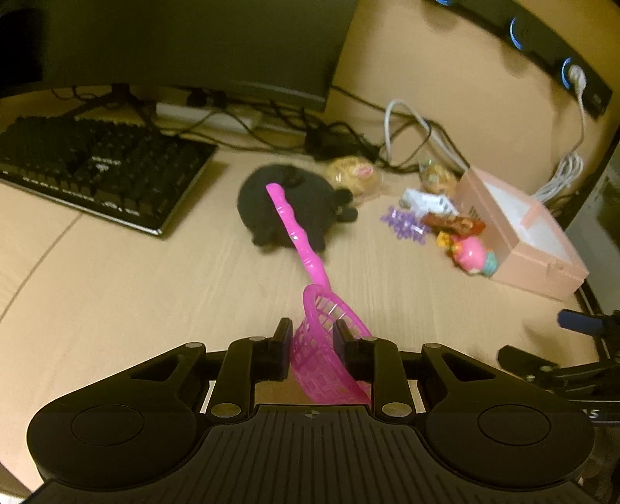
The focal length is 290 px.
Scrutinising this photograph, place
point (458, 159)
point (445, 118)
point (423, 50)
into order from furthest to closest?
1. point (458, 159)
2. point (445, 118)
3. point (423, 50)

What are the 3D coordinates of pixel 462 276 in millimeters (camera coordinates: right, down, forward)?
(180, 21, 318)

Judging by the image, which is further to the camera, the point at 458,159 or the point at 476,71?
the point at 458,159

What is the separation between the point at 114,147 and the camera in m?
0.255

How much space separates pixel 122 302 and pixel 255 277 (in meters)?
0.112

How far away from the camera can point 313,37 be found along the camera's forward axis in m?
0.261

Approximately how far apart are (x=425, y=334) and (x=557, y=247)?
369 mm

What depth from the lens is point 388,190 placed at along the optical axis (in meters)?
0.407

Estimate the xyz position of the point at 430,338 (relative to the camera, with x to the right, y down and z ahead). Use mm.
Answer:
(107, 72, 243)

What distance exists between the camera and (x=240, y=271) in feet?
0.800

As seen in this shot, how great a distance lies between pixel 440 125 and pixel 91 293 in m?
0.532

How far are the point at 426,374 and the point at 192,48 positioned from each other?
0.391m

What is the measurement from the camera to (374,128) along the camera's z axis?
0.459 metres

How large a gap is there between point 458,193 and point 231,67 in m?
0.393

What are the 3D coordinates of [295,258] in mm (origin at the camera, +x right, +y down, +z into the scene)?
(-14, 0, 270)

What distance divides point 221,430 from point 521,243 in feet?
1.190

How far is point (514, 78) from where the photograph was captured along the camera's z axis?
343mm

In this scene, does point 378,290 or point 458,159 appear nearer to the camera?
point 378,290

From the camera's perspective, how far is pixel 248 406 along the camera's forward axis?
0.064m

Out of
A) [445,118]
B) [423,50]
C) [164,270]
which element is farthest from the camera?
[445,118]

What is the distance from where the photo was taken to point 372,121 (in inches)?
17.76

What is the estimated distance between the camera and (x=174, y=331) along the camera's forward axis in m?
0.190

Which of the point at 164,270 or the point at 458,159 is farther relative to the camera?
the point at 458,159
